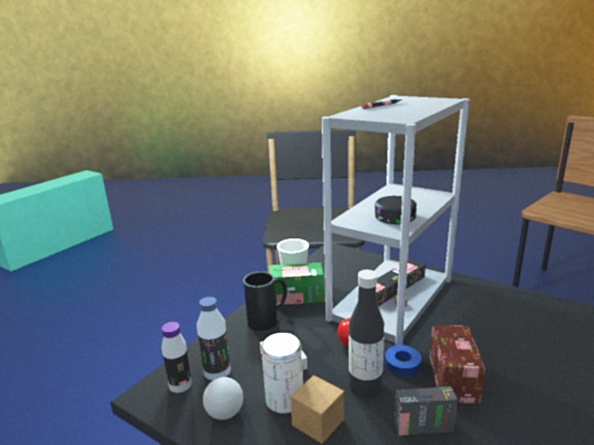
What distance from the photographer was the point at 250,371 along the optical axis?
891mm

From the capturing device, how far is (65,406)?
5.814 ft

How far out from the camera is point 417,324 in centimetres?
100.6

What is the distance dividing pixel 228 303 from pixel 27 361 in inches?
36.43

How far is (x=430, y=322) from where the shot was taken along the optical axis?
101.4 cm

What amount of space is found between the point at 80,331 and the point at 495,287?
6.258ft

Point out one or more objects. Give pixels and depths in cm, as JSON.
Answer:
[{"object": "box", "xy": [391, 280], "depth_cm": 107.9}, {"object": "cube", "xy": [317, 408], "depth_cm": 71.7}, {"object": "bottle", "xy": [175, 358], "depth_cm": 81.7}]

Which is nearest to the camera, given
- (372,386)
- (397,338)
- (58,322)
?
(372,386)

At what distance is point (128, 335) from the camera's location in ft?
7.15

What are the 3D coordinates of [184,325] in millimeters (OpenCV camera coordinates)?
(-542, 498, 2230)

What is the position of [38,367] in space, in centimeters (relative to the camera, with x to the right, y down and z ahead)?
(-110.9, 62.3, 198.9)

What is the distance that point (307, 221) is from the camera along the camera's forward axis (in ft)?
7.16

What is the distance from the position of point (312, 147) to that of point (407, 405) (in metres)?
1.62

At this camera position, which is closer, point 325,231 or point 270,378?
point 270,378

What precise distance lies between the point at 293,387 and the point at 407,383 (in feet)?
0.72

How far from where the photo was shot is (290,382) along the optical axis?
0.76 metres

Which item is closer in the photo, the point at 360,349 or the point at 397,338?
the point at 360,349

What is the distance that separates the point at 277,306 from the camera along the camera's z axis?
3.431 feet
